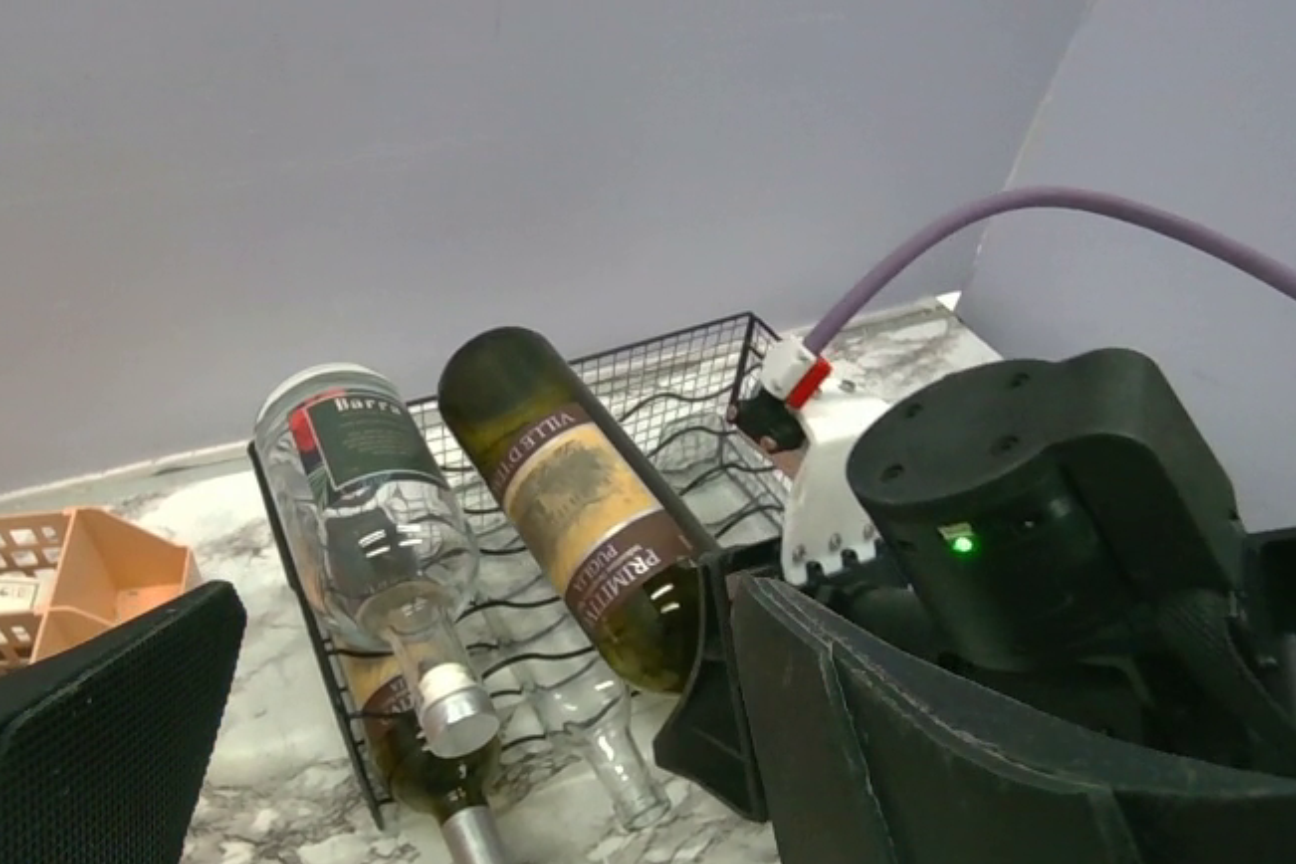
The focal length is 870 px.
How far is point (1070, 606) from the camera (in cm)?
20.1
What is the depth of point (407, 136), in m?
0.605
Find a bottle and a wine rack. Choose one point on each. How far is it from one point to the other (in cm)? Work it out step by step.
Bottle: at (610, 532), depth ≈ 37.9 cm
Wine rack: at (669, 379), depth ≈ 81.5 cm
Difference in the image plane ≈ 15.7 cm
Depth difference = 81.5 − 37.9 = 43.6 cm
Distance = √(difference in the image plane² + depth difference²) = √(15.7² + 43.6²) = 46.3 cm
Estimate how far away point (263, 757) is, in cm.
53.9
